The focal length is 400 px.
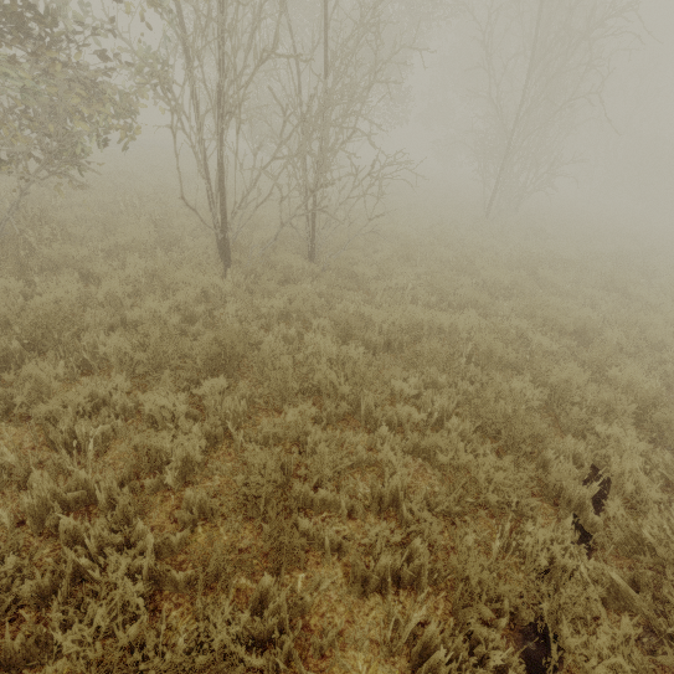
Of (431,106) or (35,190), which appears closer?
(35,190)

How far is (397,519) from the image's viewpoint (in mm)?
3540

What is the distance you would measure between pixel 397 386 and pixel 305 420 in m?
1.30

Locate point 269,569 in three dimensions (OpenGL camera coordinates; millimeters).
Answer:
(-483, -1698, -2906)

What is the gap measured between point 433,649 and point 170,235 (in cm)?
863

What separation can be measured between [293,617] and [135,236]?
7.48 meters

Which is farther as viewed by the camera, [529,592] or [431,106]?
[431,106]

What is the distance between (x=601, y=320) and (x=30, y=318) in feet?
30.9

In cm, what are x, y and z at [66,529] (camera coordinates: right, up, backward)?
(-209, -150, -317)

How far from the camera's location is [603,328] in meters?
7.72

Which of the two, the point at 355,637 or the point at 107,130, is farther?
the point at 107,130

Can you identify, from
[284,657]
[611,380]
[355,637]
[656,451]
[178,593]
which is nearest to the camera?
[284,657]

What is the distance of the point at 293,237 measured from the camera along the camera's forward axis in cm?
1134

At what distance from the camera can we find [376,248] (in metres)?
11.1

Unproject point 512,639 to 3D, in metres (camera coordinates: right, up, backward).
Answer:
(1.25, -2.16, -2.75)

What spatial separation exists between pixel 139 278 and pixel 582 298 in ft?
29.6

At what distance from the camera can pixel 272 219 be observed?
39.7ft

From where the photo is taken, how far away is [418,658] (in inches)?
98.5

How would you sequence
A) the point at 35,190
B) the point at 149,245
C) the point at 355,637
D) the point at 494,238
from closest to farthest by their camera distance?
the point at 355,637
the point at 149,245
the point at 35,190
the point at 494,238

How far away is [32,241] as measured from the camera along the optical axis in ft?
24.0

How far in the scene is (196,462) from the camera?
3668 mm

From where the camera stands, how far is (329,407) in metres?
4.55
